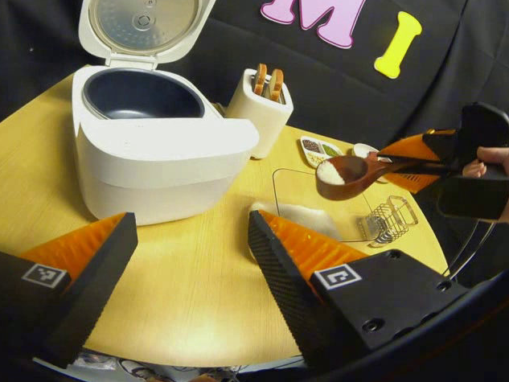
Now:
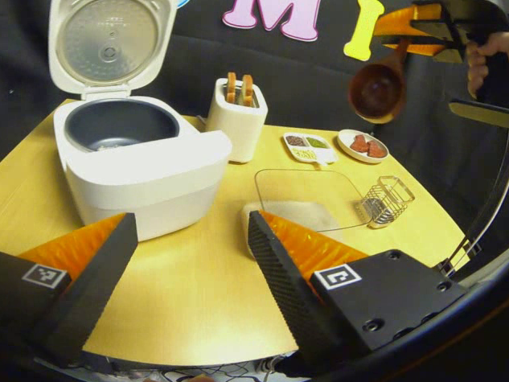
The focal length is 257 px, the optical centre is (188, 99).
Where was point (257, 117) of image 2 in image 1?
[282, 114]
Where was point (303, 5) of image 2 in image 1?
[343, 10]
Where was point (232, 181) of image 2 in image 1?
[245, 175]
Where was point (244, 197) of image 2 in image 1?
[253, 194]
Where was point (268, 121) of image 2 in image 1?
[290, 120]
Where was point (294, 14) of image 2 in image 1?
[333, 18]
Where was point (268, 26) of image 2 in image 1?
[305, 25]
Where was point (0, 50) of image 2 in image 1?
[28, 6]
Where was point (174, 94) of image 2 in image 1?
[198, 77]
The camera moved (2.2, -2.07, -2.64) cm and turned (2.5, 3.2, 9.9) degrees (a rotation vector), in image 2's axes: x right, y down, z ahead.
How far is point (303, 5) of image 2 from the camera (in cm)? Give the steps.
Match in image 1: (343, 10)
Lens distortion: too large to triangulate
Estimated depth ≈ 75.9 cm
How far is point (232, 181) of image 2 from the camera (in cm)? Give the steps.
Match in image 1: (245, 175)
Lens distortion: too large to triangulate
Estimated depth ≈ 55.5 cm
